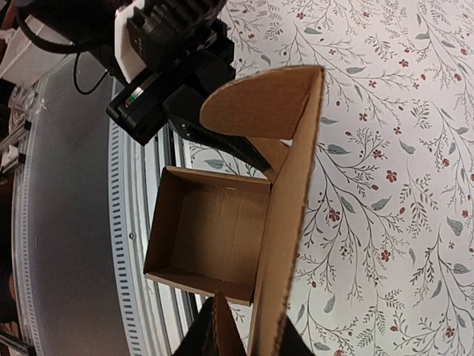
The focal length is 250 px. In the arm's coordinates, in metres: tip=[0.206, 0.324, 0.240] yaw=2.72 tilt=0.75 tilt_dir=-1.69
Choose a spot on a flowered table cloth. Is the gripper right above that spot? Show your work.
Flowered table cloth: at (384, 282)
Where the gripper would land: (290, 263)
Error right in the image ~ 0.123 m
Error up in the image ~ -0.036 m
Image right, in the arm's axes = (cos(yaw), sin(yaw)) = (cos(2.72), sin(2.72)) = (-0.912, 0.409)
Image up, in the arm's axes = (-sin(yaw), cos(yaw)) = (-0.409, -0.912)
Move = error right * image right + error up * image up = 0.123 * (-0.912, 0.409) + (-0.036) * (-0.409, -0.912) = (-0.097, 0.083) m
Goal = tip + move = (0.206, 0.324) + (-0.097, 0.083) = (0.109, 0.407) m
Distance to move = sqrt((-0.097)**2 + 0.083**2) = 0.128 m
Lined up (within 0.02 m)? 0.128 >= 0.02, so no
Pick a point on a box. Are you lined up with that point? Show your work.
Box: at (226, 230)
Where the gripper would land: (290, 263)
Error right in the image ~ -0.062 m
Error up in the image ~ 0.043 m
Image right, in the arm's axes = (cos(yaw), sin(yaw)) = (cos(2.72), sin(2.72)) = (-0.912, 0.409)
Image up, in the arm's axes = (-sin(yaw), cos(yaw)) = (-0.409, -0.912)
Move = error right * image right + error up * image up = -0.062 * (-0.912, 0.409) + 0.043 * (-0.409, -0.912) = (0.039, -0.065) m
Goal = tip + move = (0.206, 0.324) + (0.039, -0.065) = (0.245, 0.259) m
Distance to move = sqrt(0.039**2 + (-0.065)**2) = 0.076 m
Lined up (within 0.02 m)? 0.076 >= 0.02, so no
